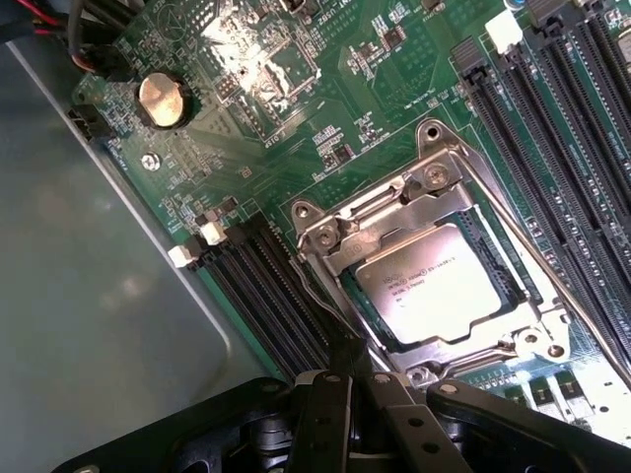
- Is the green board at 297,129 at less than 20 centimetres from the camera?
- yes
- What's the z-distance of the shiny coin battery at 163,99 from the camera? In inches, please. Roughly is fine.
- 6 inches
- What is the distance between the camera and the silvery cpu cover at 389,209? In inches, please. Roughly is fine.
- 5 inches
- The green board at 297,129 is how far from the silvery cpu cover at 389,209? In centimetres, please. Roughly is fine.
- 4 centimetres
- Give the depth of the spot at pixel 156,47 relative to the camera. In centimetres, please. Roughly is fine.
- 15 centimetres
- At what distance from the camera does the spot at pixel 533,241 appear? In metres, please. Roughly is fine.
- 0.13 metres
